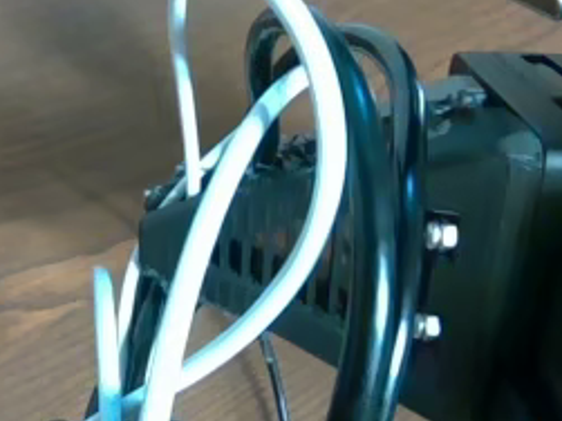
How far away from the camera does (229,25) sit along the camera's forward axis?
1.588 feet

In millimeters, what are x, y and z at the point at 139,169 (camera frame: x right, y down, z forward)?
(-76, -22, 384)

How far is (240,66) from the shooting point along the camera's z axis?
0.47 metres

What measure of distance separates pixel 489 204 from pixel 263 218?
0.04m

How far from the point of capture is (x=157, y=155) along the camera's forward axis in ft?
1.30

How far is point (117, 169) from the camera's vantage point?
375 mm

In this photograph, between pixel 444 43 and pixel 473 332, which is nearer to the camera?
pixel 473 332

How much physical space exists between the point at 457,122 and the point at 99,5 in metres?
0.32

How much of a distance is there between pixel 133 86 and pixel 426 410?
0.957ft

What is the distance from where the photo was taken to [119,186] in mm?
371

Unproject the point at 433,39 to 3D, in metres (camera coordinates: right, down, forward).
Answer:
(0.117, -0.138, 0.623)

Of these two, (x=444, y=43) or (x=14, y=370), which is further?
(x=444, y=43)

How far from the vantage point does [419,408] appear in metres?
0.17

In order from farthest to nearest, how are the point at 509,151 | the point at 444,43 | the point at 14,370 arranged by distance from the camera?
1. the point at 444,43
2. the point at 14,370
3. the point at 509,151

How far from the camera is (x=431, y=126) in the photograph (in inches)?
6.27

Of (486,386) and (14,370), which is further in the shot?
(14,370)

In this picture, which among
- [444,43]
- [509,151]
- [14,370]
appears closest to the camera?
[509,151]

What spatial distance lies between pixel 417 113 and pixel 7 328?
232mm

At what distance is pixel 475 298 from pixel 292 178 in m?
0.04

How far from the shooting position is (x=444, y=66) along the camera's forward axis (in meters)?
0.61

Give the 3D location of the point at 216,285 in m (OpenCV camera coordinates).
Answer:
(-0.016, 0.018, 0.176)

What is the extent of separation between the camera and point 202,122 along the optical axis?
1.401 ft
